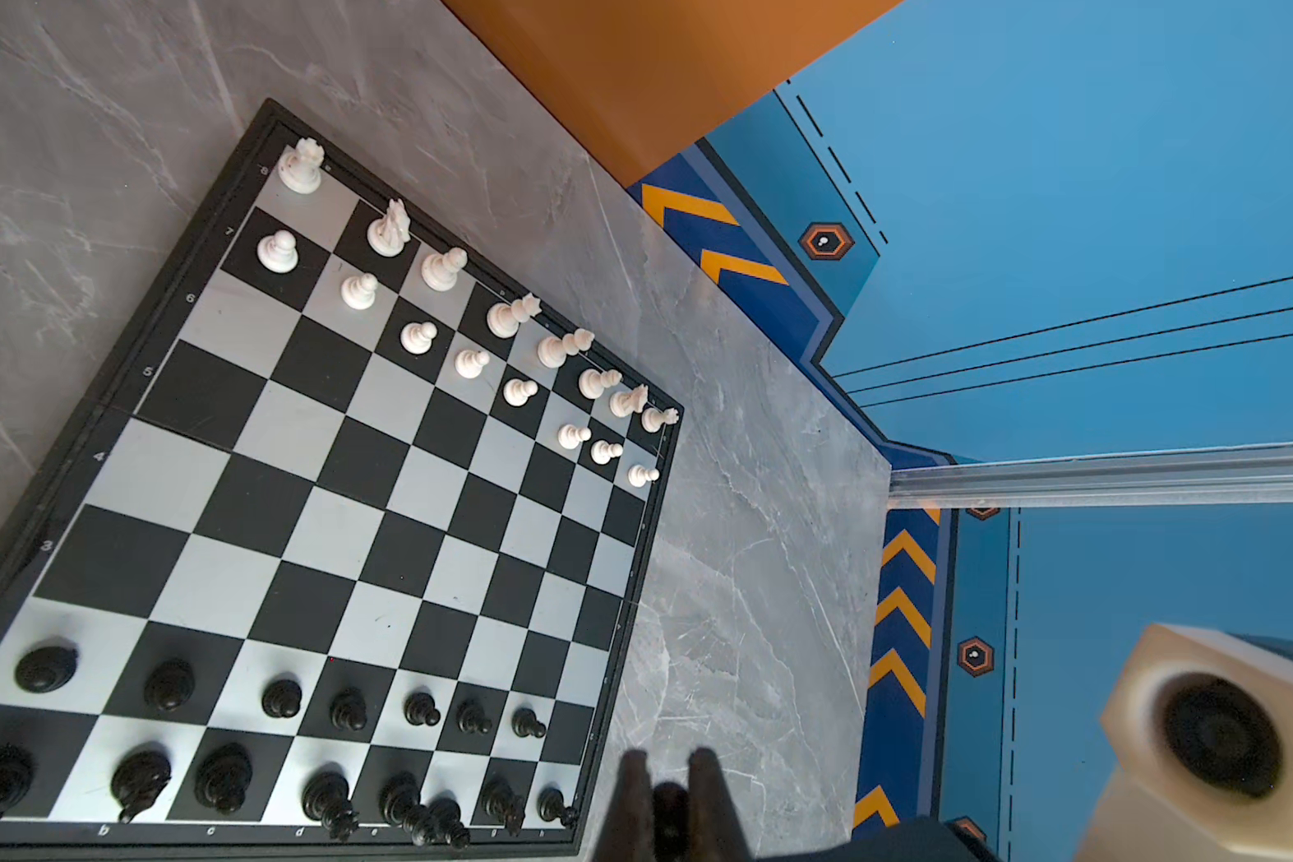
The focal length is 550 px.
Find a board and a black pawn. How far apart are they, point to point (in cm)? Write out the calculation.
Board: pixel (298, 507), depth ≈ 27.3 cm
Black pawn: pixel (46, 665), depth ≈ 21.0 cm
Difference in the image plane ≈ 7.5 cm
Depth difference = 27.3 − 21.0 = 6.3 cm
Distance = √(difference in the image plane² + depth difference²) = √(7.5² + 6.3²) = 9.8 cm
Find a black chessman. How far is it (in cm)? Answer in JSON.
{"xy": [325, 799], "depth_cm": 26.2}
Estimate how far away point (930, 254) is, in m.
0.474
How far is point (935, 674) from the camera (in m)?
0.736
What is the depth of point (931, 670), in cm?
74.2
